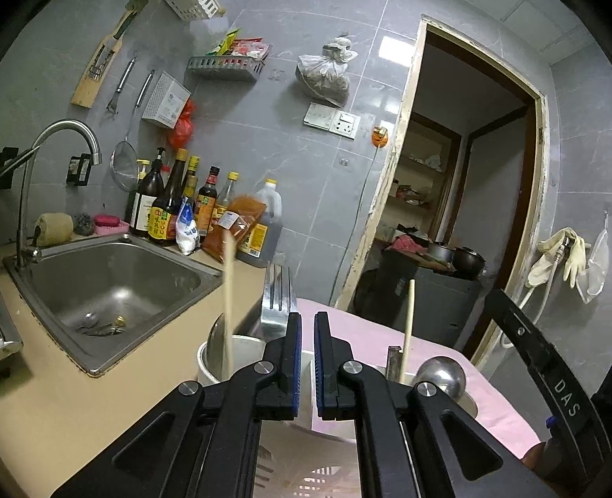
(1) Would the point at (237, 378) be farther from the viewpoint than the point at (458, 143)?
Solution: No
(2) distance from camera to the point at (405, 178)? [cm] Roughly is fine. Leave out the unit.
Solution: 198
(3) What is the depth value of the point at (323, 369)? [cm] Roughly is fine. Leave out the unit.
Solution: 8
